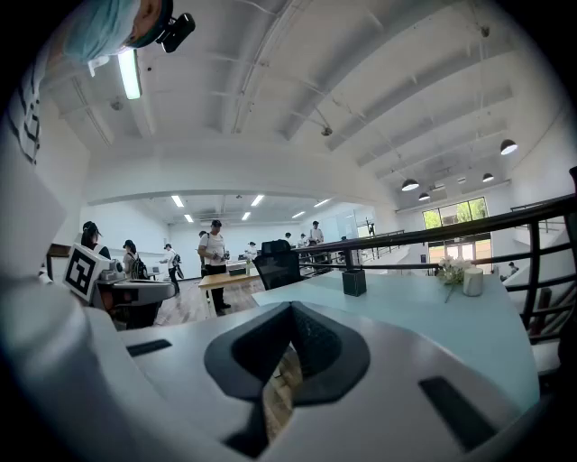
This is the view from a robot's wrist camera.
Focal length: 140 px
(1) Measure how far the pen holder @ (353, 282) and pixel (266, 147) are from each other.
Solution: 3.37 metres.
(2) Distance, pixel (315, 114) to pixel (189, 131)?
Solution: 2.83 metres.
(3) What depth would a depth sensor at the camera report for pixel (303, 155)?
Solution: 3.44 metres.
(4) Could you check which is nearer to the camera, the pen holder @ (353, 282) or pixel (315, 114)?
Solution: The pen holder @ (353, 282).
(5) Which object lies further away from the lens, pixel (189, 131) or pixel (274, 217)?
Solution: Pixel (274, 217).
